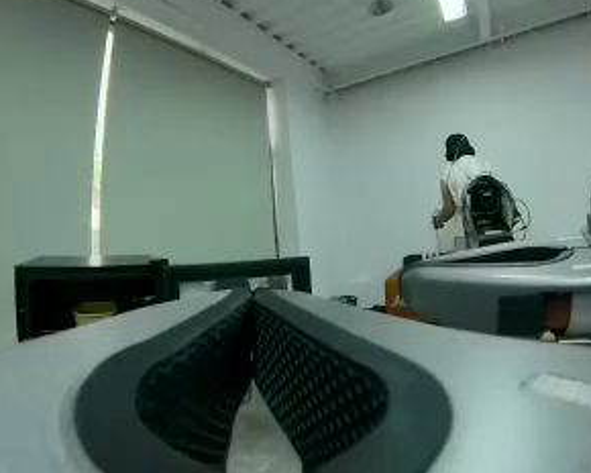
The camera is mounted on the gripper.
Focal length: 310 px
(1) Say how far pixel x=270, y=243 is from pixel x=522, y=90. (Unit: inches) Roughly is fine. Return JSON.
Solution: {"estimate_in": 118}
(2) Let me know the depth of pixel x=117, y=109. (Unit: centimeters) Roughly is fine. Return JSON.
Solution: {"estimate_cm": 156}
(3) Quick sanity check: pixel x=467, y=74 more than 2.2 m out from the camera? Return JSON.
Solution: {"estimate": true}
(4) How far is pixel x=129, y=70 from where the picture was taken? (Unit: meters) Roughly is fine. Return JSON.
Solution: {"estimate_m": 1.60}
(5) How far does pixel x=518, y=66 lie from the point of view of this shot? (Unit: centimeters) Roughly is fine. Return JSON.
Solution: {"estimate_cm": 260}
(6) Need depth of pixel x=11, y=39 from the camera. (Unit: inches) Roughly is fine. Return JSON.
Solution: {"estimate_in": 37}
